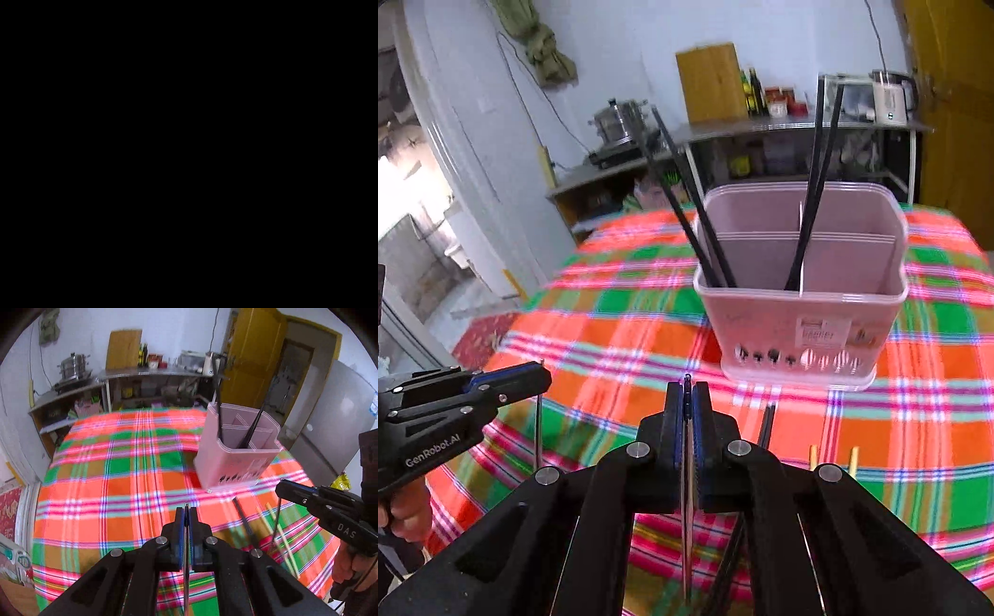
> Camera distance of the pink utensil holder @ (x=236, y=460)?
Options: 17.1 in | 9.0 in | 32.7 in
9.0 in
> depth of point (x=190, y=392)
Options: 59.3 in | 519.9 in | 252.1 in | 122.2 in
59.3 in
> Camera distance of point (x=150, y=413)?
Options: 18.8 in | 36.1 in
18.8 in
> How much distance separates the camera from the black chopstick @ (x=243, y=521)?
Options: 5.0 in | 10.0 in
10.0 in
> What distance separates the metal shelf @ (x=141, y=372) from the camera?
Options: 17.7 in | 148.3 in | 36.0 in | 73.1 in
36.0 in
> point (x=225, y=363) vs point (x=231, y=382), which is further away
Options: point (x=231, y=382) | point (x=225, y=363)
point (x=231, y=382)
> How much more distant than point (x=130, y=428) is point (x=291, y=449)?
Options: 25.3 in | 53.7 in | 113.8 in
25.3 in
